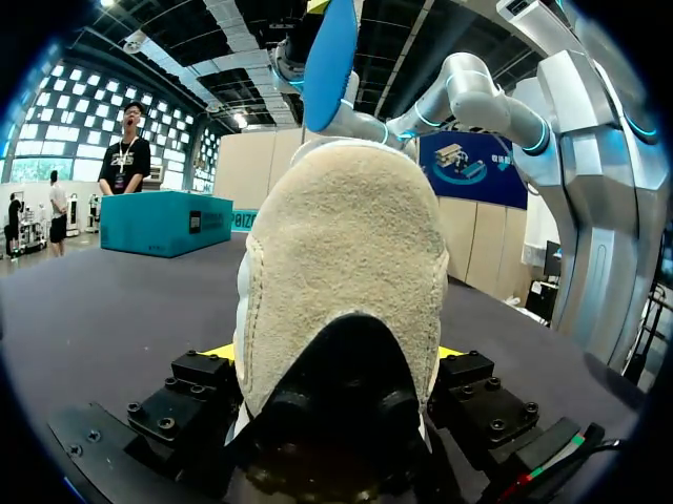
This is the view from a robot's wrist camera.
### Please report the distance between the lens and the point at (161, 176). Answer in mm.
2252 mm.

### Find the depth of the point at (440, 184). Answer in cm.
172 cm.

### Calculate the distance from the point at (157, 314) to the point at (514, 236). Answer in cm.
300 cm.

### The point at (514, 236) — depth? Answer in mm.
2017 mm.

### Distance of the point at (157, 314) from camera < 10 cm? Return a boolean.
False

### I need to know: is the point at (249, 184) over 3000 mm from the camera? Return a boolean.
False

